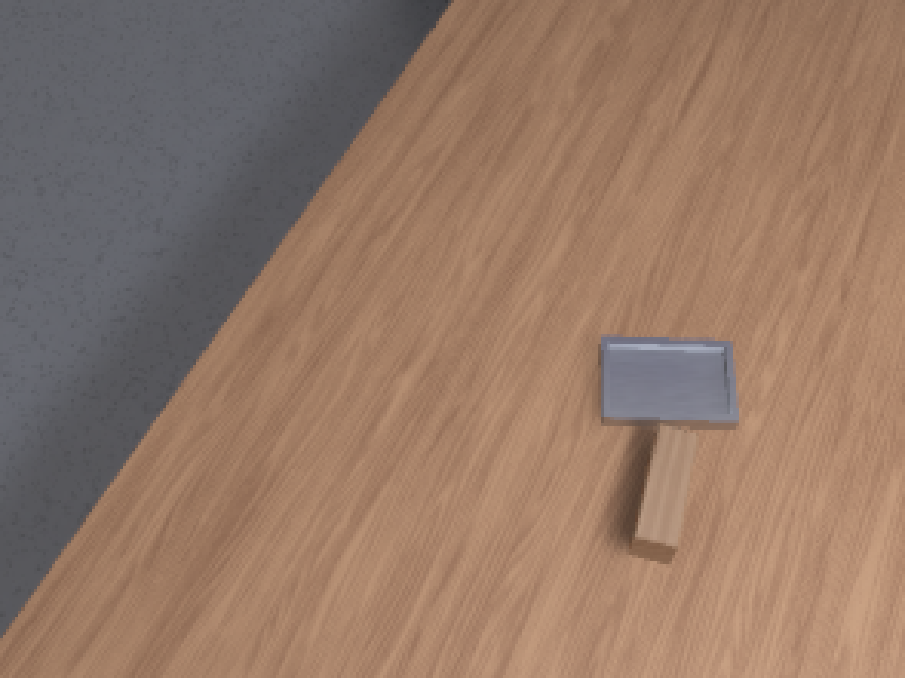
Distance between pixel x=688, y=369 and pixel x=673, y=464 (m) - 0.109 m
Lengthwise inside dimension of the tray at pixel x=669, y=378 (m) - 0.094 m
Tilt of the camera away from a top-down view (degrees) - 32°
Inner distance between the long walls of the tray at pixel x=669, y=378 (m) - 0.062 m
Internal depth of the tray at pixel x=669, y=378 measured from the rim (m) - 0.008 m
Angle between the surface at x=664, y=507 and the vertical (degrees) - 90°
